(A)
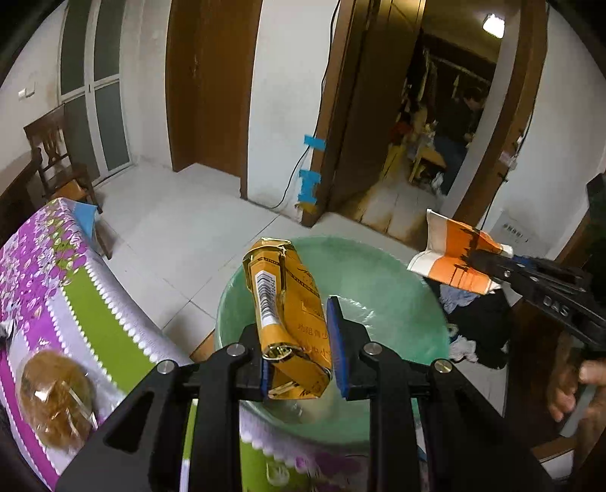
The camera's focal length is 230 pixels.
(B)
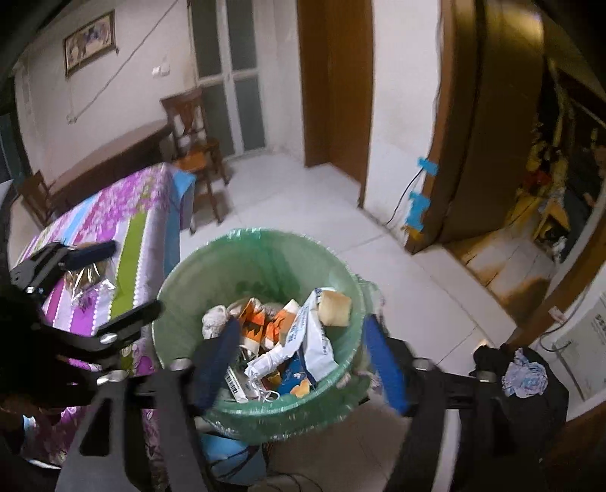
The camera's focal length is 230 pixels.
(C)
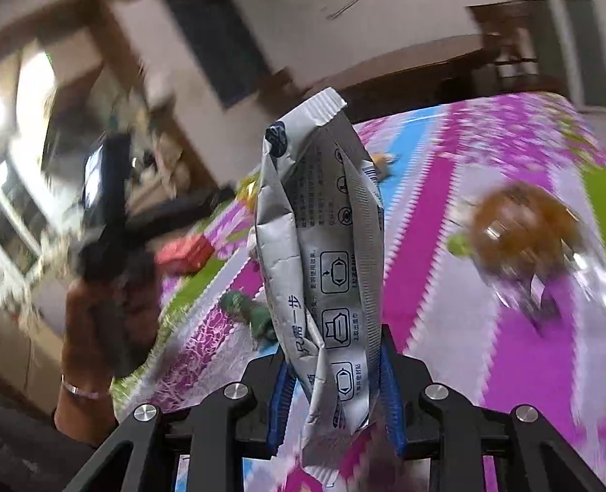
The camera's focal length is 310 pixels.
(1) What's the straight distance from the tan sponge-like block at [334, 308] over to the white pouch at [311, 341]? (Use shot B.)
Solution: 44 millimetres
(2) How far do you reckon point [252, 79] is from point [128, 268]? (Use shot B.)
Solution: 2462 millimetres
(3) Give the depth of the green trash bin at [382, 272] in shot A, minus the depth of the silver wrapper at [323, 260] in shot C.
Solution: 197 millimetres
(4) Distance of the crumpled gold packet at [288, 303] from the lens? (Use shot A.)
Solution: 97 millimetres
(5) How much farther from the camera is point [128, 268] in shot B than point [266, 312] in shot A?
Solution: 168 millimetres
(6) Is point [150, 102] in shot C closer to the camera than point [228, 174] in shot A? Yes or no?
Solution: yes
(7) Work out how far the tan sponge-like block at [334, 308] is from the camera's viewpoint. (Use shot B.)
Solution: 247 millimetres
